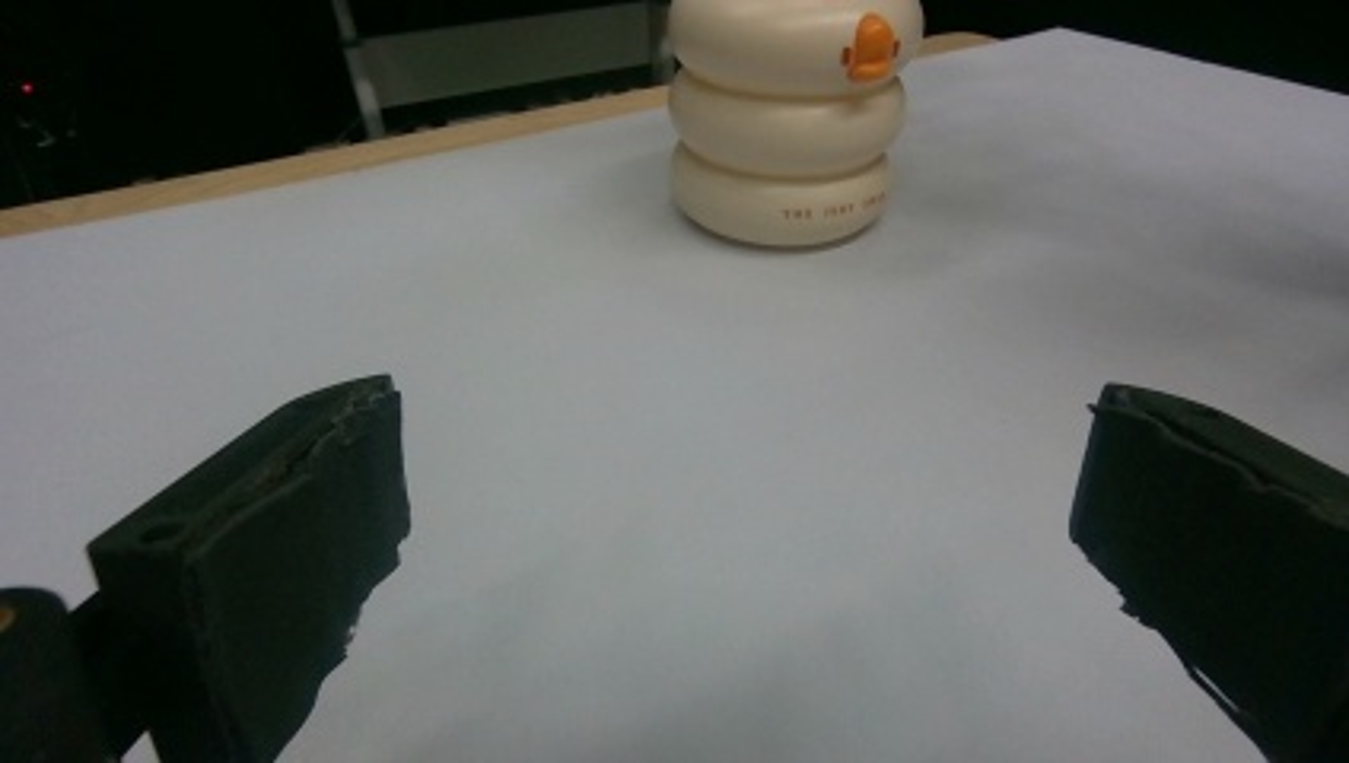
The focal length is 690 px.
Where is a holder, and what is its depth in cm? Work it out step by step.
Pixel: (790, 128)
Edges: (672, 123), (901, 123)
Apparent size = 901 - 672 = 229 px
True size ~ 9.5 cm
Depth = focal length * true size / apparent size = 690 * 9.5 / 229 = 28.6 cm
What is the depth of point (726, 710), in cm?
15.1
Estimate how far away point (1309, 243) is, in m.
0.311
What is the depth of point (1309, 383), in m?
0.235
